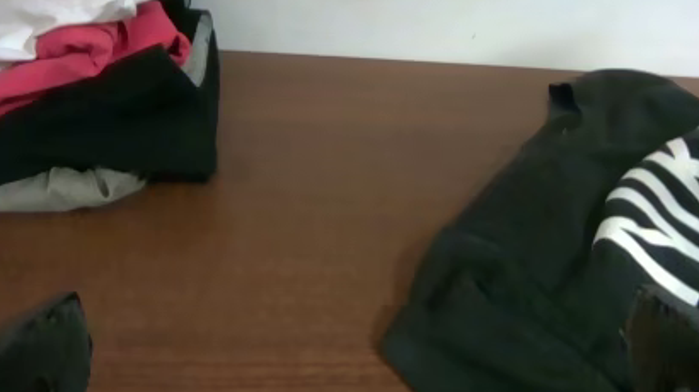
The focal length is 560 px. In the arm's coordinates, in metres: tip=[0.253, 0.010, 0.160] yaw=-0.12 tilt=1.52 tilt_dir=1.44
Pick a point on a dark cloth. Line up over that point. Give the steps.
Dark cloth: pixel (127, 121)
Going straight down, the gripper lands: below the picture
Error right in the picture ≈ -0.157 m
Error up in the picture ≈ 0.278 m
Picture right, in the arm's axes = (cos(yaw), sin(yaw)) = (cos(-0.12), sin(-0.12)) = (0.993, -0.120)
Picture up, in the arm's axes = (-sin(yaw), cos(yaw)) = (0.120, 0.993)
Move = error right · picture right + error up · picture up = -0.157 · (0.993, -0.120) + 0.278 · (0.120, 0.993) = (-0.123, 0.295) m
Goal = tip + move = (0.253, 0.010) + (-0.123, 0.295) = (0.130, 0.305) m
Distance to move = √((-0.123)² + 0.295²) = 0.320 m
Already lined up (within 0.02 m)? 0.320 ≥ 0.02, so no
